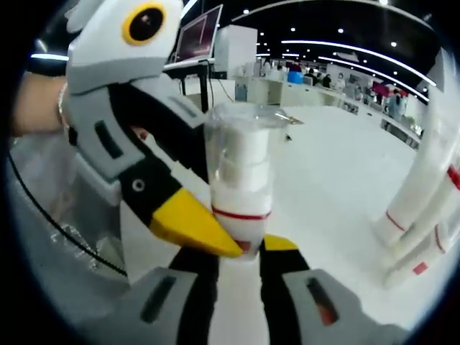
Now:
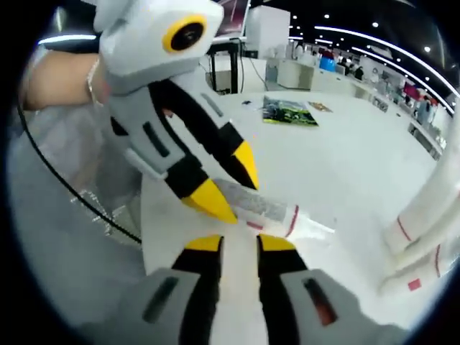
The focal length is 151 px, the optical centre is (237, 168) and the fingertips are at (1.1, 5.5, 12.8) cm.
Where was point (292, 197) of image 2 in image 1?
[275, 206]
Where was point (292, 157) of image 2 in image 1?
[270, 171]
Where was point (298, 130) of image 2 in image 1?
[272, 145]
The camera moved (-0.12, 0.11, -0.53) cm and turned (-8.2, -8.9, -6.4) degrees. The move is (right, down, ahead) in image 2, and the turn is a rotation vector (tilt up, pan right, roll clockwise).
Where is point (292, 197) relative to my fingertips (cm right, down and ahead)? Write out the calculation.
In image 1: (275, 206)
Lens distortion: small
Without the rotation = (275, 206) rotated by (8.2, 8.9, 6.4) degrees = (296, 190)
Parallax in y = 190 - 197 = -7 px, too small to triangulate
Depth ≈ 16.2 cm
Right of the camera ≈ 6.2 cm
Down from the camera ≈ 3.3 cm
Offset = (right, down, depth) - fingertips = (6.2, 3.3, 16.2) - (1.1, 5.5, 12.8) = (5.1, -2.2, 3.4) cm
Between the fingers? no
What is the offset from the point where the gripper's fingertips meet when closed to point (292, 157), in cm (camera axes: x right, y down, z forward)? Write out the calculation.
In image 1: (270, 171)
Lens distortion: small
Without the rotation = (270, 171) rotated by (8.2, 8.9, 6.4) degrees = (297, 154)
Parallax in x = 297 - 292 = 5 px, too small to triangulate
Depth ≈ 21.1 cm
Right of the camera ≈ 8.1 cm
Down from the camera ≈ -1.7 cm
Offset = (right, down, depth) - fingertips = (8.1, -1.7, 21.1) - (1.1, 5.5, 12.8) = (7.0, -7.2, 8.3) cm
Between the fingers? no
